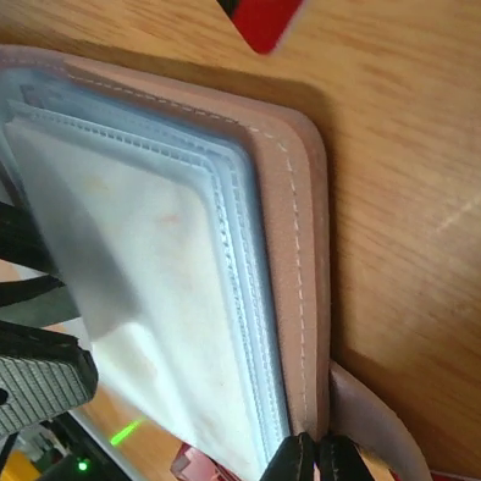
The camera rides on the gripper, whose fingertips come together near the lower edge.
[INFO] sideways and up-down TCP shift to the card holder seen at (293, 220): 0.3 centimeters to the left; 5.2 centimeters up.
